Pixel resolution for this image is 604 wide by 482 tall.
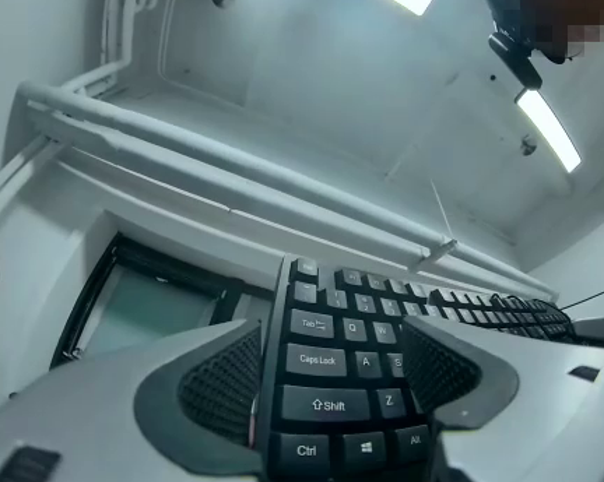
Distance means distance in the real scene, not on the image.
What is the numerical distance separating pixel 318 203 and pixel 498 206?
2.775 meters

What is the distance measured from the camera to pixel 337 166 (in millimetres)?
1788

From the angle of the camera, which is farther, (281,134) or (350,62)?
(281,134)

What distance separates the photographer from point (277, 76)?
155.6 centimetres

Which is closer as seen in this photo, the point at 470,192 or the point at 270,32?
the point at 270,32

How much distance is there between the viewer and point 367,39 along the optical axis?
1.162 meters

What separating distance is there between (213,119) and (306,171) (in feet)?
3.060

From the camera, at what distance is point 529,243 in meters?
1.943

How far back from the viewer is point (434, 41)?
100.6cm

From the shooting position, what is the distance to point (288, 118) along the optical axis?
1850 millimetres

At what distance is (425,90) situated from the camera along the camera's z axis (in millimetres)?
1336

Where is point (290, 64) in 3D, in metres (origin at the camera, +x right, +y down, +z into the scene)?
(-0.157, -1.493, 1.459)

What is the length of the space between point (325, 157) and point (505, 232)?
3.059m

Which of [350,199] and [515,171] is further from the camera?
[515,171]

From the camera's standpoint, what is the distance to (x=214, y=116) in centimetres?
161.3

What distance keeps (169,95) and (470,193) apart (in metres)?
3.425

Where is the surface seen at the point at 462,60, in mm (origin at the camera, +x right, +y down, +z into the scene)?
(1265, -1470, 1038)

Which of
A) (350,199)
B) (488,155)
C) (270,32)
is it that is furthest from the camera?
(488,155)

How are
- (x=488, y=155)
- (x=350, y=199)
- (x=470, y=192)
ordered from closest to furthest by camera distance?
(x=350, y=199), (x=488, y=155), (x=470, y=192)

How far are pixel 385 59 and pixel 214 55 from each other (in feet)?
5.017

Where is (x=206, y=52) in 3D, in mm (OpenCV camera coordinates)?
(-962, -1677, 1453)

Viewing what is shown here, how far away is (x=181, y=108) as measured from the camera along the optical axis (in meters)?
1.531

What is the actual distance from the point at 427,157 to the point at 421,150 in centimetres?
11.0
